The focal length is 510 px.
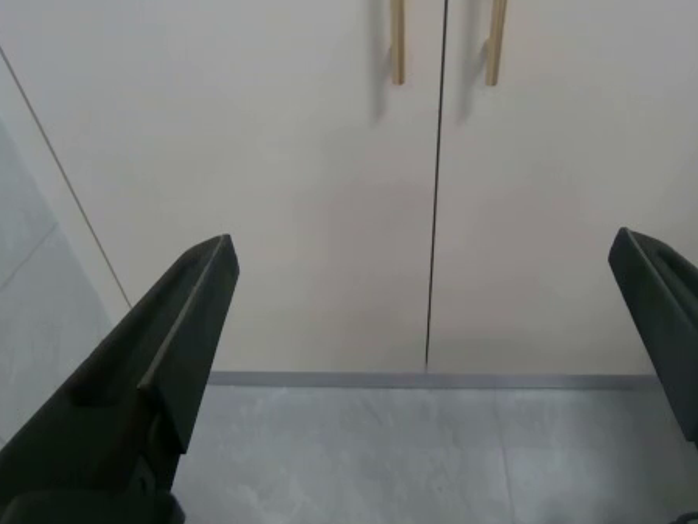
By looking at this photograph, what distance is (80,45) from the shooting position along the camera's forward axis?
46.1cm

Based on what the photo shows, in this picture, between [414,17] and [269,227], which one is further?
[269,227]

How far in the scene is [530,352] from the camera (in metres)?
0.685

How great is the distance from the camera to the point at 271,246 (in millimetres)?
595

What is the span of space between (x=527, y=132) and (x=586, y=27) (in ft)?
0.338

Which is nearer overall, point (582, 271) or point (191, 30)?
point (191, 30)

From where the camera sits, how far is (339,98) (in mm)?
469

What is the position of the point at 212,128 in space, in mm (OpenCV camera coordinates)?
(-134, -131, 502)

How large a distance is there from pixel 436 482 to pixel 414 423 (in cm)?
9.9

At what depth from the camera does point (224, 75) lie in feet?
1.525

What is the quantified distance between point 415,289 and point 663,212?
294 millimetres

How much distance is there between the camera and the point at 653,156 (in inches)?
18.68

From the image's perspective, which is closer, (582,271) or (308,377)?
(582,271)

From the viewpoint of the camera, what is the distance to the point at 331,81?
459mm

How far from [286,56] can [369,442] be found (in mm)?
579

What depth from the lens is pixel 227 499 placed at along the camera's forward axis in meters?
0.735

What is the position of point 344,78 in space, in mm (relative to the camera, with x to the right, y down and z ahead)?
(-4, -167, 457)

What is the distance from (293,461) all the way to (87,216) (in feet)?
1.487

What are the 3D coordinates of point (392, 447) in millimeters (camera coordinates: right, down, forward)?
(68, 291, 773)

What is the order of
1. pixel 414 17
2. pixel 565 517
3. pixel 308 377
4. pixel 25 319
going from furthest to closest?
1. pixel 308 377
2. pixel 565 517
3. pixel 25 319
4. pixel 414 17

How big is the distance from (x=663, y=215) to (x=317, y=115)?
15.17 inches

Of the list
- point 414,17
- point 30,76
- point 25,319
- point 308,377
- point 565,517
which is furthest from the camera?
point 308,377

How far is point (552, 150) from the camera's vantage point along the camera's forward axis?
0.482m
